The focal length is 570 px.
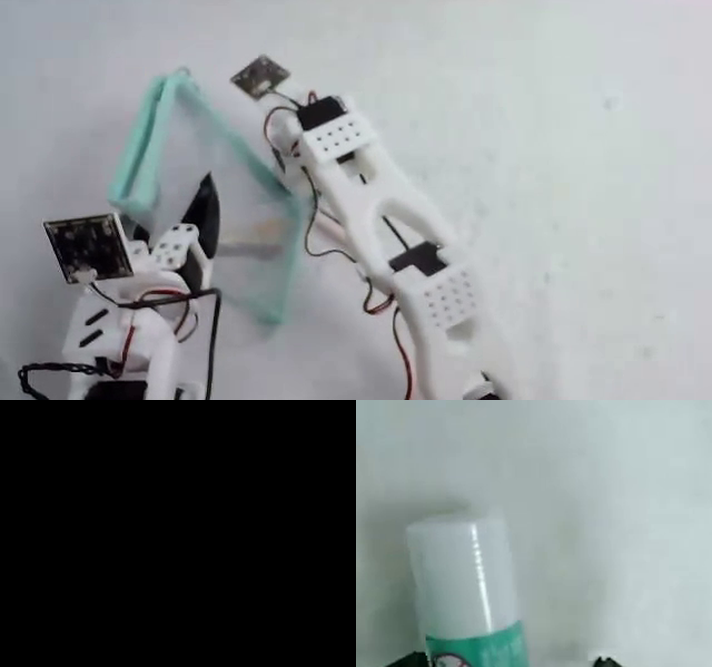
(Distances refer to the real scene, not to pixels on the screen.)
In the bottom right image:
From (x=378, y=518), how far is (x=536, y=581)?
45mm

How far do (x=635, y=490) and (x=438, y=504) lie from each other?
51 millimetres

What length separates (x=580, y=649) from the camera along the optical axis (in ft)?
0.512

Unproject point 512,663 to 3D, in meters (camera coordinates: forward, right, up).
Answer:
(0.135, -0.005, -0.031)

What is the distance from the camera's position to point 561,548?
15.2 centimetres

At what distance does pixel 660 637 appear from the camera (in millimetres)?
159

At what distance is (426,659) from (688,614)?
0.234ft

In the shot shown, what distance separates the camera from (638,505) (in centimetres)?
15.3

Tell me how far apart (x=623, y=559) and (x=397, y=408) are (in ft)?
0.230

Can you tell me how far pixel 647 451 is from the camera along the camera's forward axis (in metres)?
0.152

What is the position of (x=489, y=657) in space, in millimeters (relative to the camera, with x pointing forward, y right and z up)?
(131, -10, -29)

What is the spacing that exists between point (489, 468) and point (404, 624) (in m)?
0.047

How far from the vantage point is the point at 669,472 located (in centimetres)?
15.4

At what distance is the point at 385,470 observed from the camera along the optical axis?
0.469ft

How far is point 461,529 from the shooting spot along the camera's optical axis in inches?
5.06

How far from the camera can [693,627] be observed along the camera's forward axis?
160 mm

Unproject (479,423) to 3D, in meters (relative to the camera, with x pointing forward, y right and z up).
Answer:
(0.145, -0.014, 0.028)

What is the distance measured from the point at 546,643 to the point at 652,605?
30 mm
